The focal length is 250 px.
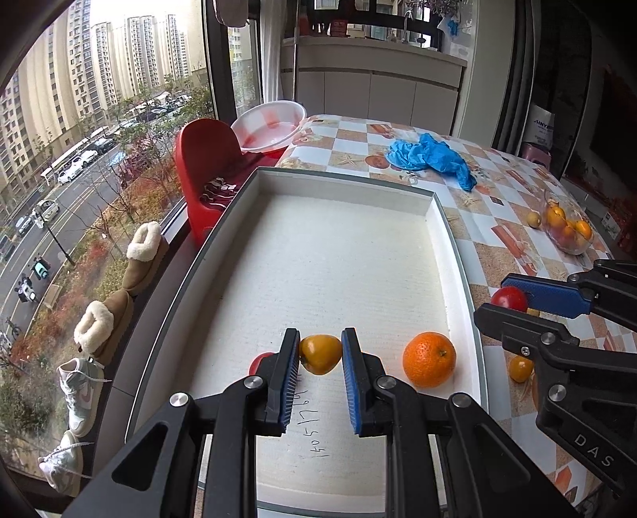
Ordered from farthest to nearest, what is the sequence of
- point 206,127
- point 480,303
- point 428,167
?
point 206,127, point 428,167, point 480,303

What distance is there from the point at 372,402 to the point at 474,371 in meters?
0.100

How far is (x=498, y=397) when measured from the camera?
13.7 cm

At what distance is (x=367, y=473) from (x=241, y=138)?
4.290 feet

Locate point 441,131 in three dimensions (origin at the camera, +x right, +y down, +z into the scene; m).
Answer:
(0.798, -0.937, 1.297)

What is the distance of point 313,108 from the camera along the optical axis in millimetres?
1328

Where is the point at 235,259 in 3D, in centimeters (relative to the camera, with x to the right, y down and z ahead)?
(-7.7, -1.1, 21.3)

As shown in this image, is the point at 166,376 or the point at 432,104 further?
the point at 432,104

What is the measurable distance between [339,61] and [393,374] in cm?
160.5

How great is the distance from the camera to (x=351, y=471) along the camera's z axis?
112mm

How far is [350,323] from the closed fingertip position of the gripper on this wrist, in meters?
0.053

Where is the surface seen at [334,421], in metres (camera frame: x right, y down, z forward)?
(0.008, 0.093, 0.133)

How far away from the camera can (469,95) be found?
38.24 inches

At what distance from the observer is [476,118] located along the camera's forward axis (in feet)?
3.505

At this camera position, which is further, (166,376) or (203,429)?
(166,376)

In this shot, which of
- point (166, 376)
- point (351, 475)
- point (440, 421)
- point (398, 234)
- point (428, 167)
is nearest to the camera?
point (440, 421)

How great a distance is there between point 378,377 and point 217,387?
0.370ft

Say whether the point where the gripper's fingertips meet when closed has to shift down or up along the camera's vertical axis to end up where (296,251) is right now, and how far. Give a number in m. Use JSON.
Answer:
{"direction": "up", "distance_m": 0.054}

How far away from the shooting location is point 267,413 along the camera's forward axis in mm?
68

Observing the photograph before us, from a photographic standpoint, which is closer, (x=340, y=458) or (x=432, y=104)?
(x=340, y=458)

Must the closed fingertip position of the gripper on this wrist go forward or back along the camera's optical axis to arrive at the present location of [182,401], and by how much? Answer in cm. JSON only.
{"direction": "back", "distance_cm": 6.8}

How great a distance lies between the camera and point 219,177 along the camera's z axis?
79.6cm

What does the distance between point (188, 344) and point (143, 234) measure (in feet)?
2.344

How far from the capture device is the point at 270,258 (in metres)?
0.216

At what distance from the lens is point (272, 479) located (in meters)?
0.106

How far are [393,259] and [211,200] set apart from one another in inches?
27.21

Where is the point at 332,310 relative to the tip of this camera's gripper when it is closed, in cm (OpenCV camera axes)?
(0.9, -0.5, 5.5)
